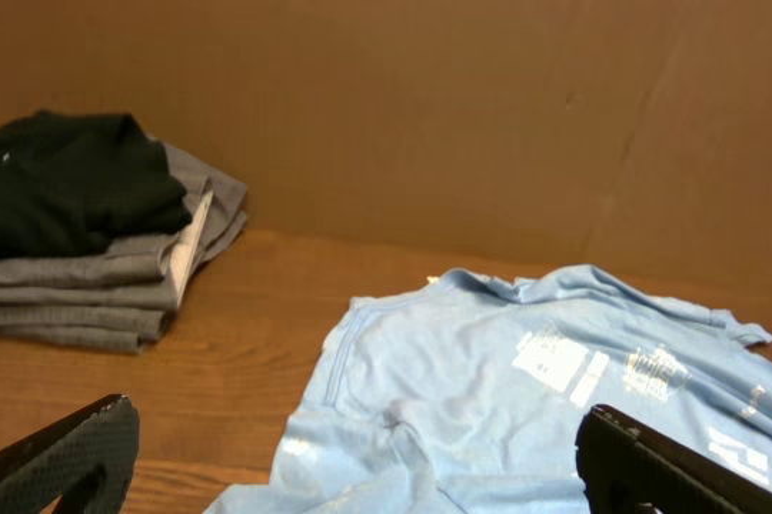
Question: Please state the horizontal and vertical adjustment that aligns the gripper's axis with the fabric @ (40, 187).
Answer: left: 10.7 in / down: 1.8 in

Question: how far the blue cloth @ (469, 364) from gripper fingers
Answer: 13.7 in

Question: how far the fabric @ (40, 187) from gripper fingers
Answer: 16.2 in

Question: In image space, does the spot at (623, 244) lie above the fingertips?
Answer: yes

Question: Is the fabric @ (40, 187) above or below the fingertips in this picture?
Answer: above

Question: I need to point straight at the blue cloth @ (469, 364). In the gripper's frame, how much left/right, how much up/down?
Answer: right: 3.9 in / down: 7.9 in

